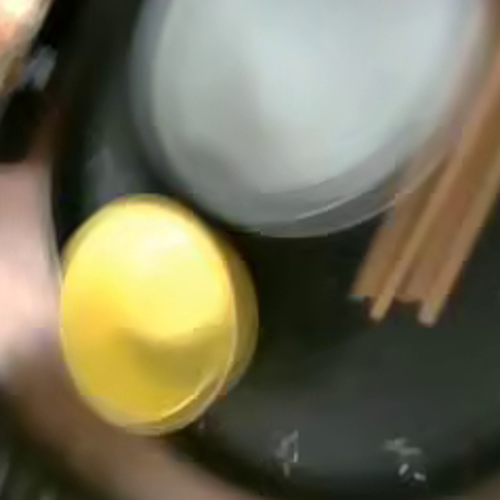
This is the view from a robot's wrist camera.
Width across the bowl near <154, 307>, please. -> 11.7 cm
